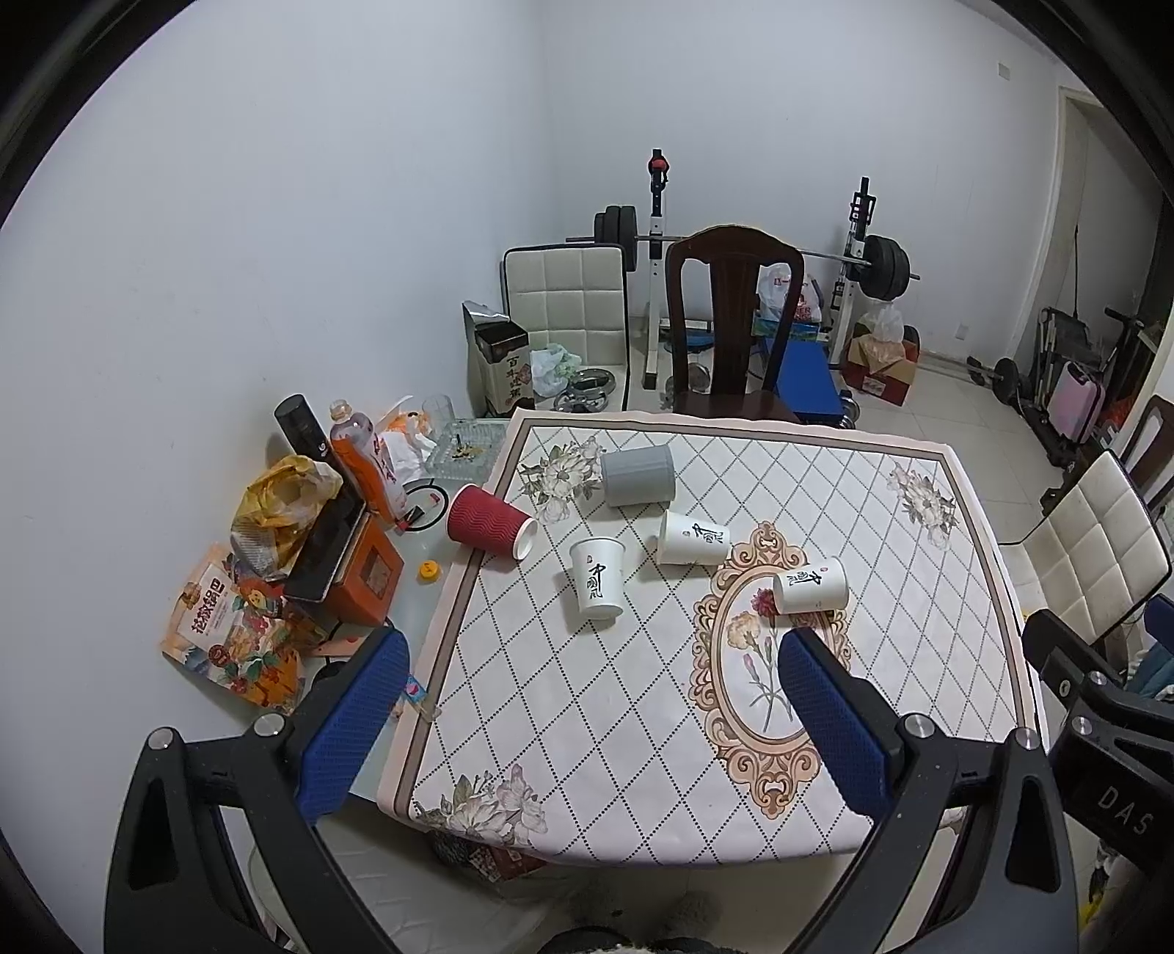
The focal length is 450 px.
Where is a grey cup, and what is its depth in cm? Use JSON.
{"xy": [636, 475], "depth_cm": 60.2}
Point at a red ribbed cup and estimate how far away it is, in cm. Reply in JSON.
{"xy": [489, 523], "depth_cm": 56.7}
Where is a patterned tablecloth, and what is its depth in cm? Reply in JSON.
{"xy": [602, 704], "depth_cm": 46.0}
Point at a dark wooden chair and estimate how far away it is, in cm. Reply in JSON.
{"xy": [731, 323], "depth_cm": 117.9}
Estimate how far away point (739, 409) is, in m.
1.30
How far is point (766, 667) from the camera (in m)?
0.47
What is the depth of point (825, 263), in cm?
185.0
